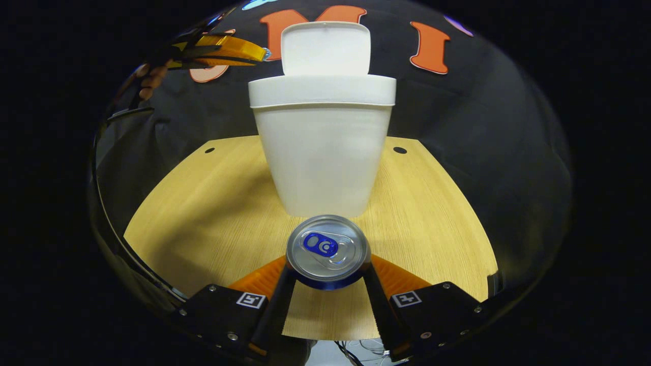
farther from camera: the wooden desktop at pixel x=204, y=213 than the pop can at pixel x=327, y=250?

yes

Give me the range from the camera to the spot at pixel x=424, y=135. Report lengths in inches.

The depth is 22.4in.

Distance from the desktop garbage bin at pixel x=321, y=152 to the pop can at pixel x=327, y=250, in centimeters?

13.8cm or so.

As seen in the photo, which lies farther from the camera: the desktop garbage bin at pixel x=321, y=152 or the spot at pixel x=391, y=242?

I think the spot at pixel x=391, y=242.

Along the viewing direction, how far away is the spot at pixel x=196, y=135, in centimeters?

Estimated at 62.2cm.

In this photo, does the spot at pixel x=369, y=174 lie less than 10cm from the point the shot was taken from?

no

